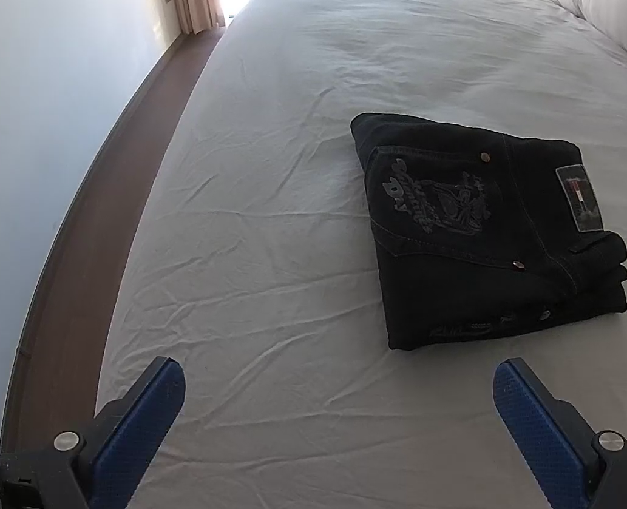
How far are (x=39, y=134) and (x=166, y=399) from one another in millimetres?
1291

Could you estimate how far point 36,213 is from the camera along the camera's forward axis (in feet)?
3.189

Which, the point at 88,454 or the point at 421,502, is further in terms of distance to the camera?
the point at 421,502

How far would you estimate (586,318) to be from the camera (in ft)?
0.548

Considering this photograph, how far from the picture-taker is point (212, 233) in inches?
8.42

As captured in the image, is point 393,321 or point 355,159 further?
point 355,159

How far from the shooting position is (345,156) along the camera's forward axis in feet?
0.812

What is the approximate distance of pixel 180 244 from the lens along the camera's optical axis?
0.210m

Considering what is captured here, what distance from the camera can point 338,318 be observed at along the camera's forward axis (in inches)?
7.15

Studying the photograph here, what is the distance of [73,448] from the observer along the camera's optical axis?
62 mm

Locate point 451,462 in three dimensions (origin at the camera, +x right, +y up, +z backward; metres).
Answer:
(0.058, -0.091, -0.139)

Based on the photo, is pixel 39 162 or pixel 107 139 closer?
pixel 39 162

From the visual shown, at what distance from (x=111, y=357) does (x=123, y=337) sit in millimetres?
13

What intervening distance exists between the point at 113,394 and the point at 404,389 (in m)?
0.139

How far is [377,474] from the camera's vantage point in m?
0.139

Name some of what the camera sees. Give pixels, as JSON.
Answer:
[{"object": "black pants", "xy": [484, 227]}, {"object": "white bed sheet", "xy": [290, 106]}]

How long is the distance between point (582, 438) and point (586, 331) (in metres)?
0.133

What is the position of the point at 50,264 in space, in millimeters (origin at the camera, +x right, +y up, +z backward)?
(-866, -33, -1020)
